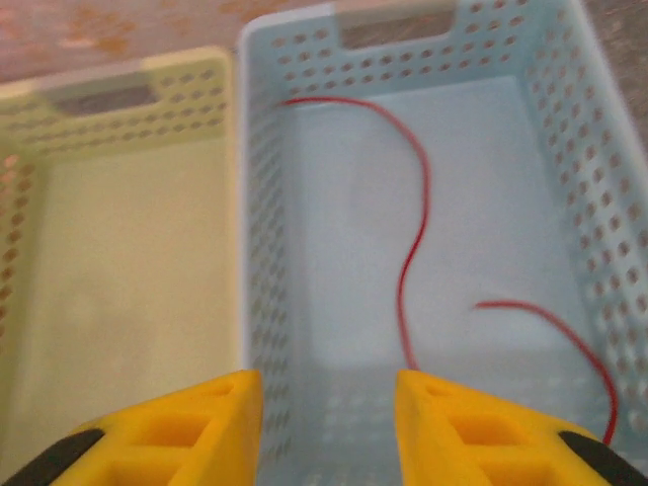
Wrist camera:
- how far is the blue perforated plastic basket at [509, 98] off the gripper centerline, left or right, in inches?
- Close to 5.5 in to the right.
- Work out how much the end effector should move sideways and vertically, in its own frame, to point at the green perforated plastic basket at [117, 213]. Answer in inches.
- Go 6.8 in to the left and 1.9 in down.
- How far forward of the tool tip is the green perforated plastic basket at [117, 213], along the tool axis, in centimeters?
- Something like 23.0 cm.
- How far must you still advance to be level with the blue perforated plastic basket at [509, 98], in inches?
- 10.0 in from the fingertips.
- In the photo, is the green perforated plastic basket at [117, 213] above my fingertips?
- Yes.
